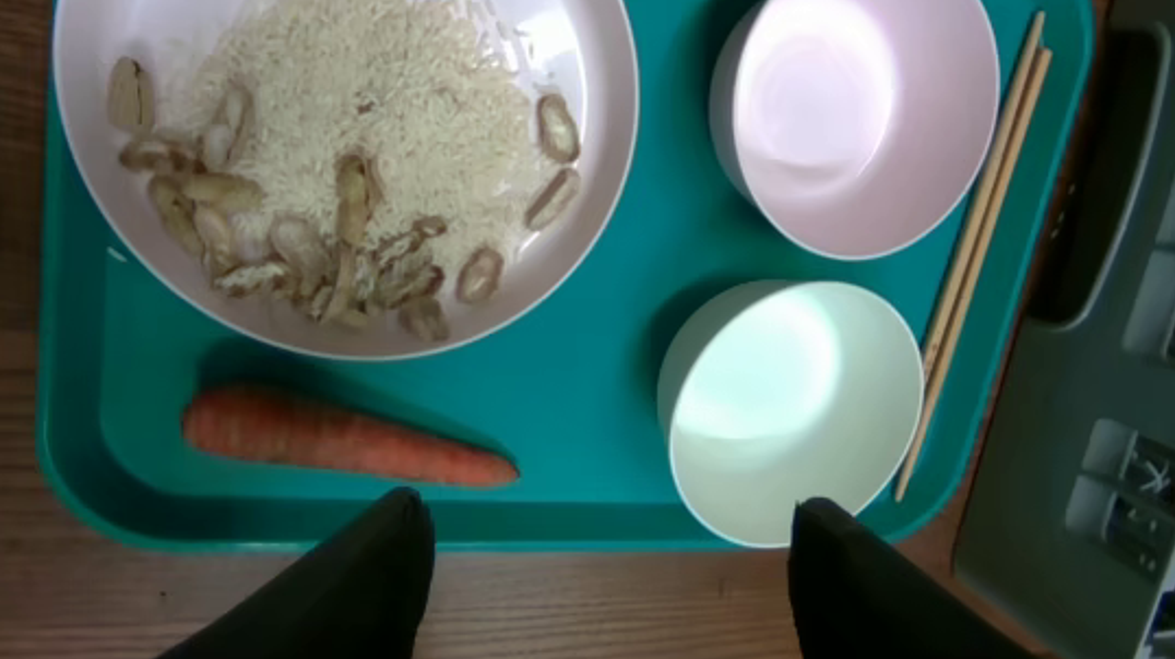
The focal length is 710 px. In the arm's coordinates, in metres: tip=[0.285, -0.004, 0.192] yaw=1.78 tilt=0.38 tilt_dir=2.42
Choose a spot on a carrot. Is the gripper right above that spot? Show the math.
Carrot: pixel (250, 424)
Spot straight below the gripper: (459, 251)
Gap right in the picture ≈ -0.076 m
Gap up in the picture ≈ -0.054 m
Picture right, in the arm's axes = (cos(yaw), sin(yaw)) = (cos(1.78), sin(1.78)) = (-0.208, 0.978)
Picture up, in the arm's axes = (-sin(yaw), cos(yaw)) = (-0.978, -0.208)
Move = gap right × picture right + gap up × picture up = -0.076 × (-0.208, 0.978) + (-0.054) × (-0.978, -0.208) = (0.069, -0.063) m
New position = tip + move = (0.285, -0.004) + (0.069, -0.063) = (0.354, -0.067) m
Length of the move = √(0.069² + (-0.063)²) = 0.093 m
Lined up (within 0.02 m)? 0.093 ≥ 0.02, so no
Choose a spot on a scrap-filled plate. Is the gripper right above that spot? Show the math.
Scrap-filled plate: pixel (322, 31)
Spot straight below the gripper: (459, 251)
Gap right in the picture ≈ -0.044 m
Gap up in the picture ≈ 0.079 m
Picture right, in the arm's axes = (cos(yaw), sin(yaw)) = (cos(1.78), sin(1.78)) = (-0.208, 0.978)
Picture up, in the arm's axes = (-sin(yaw), cos(yaw)) = (-0.978, -0.208)
Move = gap right × picture right + gap up × picture up = -0.044 × (-0.208, 0.978) + 0.079 × (-0.978, -0.208) = (-0.068, -0.059) m
New position = tip + move = (0.285, -0.004) + (-0.068, -0.059) = (0.217, -0.063) m
Length of the move = √((-0.068)² + (-0.059)²) = 0.090 m
Lined up (within 0.02 m)? 0.090 ≥ 0.02, so no
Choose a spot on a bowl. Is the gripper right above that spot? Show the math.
Bowl: pixel (857, 75)
Spot straight below the gripper: (459, 251)
Gap right in the picture ≈ 0.170 m
Gap up in the picture ≈ 0.070 m
Picture right, in the arm's axes = (cos(yaw), sin(yaw)) = (cos(1.78), sin(1.78)) = (-0.208, 0.978)
Picture up, in the arm's axes = (-sin(yaw), cos(yaw)) = (-0.978, -0.208)
Move = gap right × picture right + gap up × picture up = 0.170 × (-0.208, 0.978) + 0.070 × (-0.978, -0.208) = (-0.104, 0.152) m
New position = tip + move = (0.285, -0.004) + (-0.104, 0.152) = (0.181, 0.148) m
Length of the move = √((-0.104)² + 0.152²) = 0.184 m
Lined up (within 0.02 m)? 0.184 ≥ 0.02, so no
